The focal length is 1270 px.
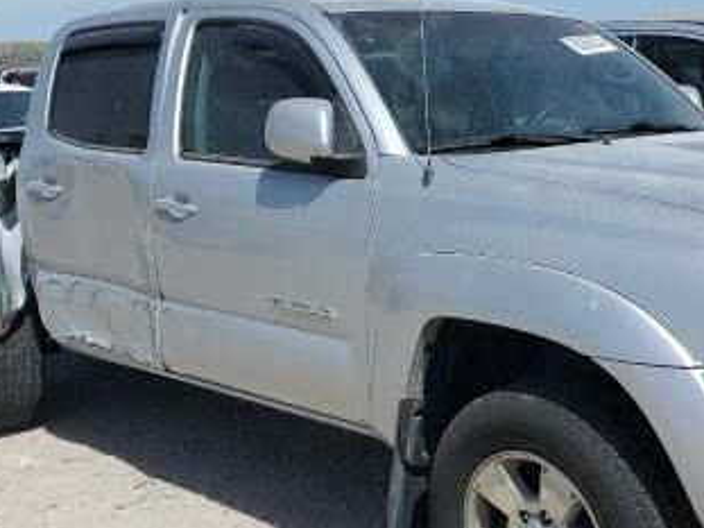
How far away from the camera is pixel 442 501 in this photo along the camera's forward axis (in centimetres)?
361

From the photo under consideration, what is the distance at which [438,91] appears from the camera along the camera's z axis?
13.4ft

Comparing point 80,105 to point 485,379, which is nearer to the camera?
point 485,379

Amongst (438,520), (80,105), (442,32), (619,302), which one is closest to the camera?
(619,302)

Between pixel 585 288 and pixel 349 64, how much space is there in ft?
4.15

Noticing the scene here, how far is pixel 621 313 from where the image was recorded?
3060mm

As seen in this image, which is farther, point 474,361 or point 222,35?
point 222,35

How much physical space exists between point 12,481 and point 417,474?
2.36 metres

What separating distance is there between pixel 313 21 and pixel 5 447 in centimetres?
277

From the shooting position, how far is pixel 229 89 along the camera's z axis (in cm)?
453

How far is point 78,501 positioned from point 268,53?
1991 millimetres

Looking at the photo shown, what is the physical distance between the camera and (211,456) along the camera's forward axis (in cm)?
552

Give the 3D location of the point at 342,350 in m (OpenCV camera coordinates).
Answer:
(-0.03, 0.27, 3.93)

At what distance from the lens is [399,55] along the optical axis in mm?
4142

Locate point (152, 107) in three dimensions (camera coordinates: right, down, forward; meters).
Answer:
(-0.72, -0.57, 4.74)

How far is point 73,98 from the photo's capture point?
537 cm

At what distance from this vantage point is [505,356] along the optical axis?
372cm

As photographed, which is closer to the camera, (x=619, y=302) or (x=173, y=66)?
(x=619, y=302)

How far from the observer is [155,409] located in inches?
248

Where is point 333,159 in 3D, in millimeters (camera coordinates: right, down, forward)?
(-53, -316, 3883)

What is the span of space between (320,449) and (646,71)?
2112 mm

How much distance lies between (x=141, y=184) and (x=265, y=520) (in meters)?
1.32

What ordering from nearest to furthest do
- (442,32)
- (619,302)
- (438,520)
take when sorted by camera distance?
(619,302), (438,520), (442,32)
